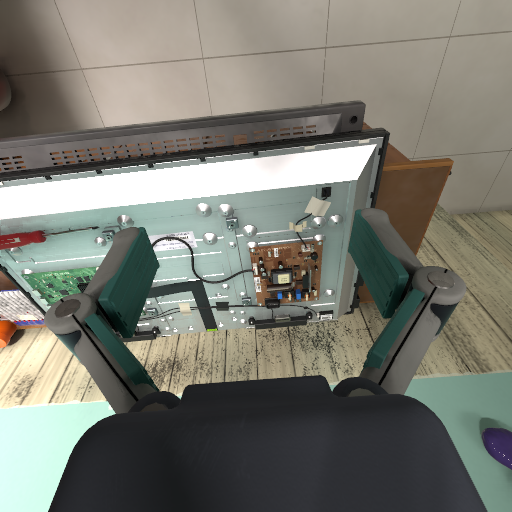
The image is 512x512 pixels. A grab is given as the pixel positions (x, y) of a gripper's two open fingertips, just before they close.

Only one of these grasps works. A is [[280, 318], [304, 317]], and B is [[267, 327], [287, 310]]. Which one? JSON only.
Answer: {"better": "B", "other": "too_narrow"}

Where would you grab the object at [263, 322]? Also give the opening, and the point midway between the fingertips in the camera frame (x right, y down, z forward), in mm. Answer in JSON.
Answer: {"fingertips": [[276, 328], [281, 307]], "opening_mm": 80, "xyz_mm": [54, 148, 658]}

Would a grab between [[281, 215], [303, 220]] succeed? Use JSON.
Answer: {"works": false, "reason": "slips"}

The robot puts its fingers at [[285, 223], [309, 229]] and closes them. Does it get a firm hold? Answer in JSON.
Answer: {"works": true}

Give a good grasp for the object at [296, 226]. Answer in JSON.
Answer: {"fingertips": [[287, 224], [308, 226]]}

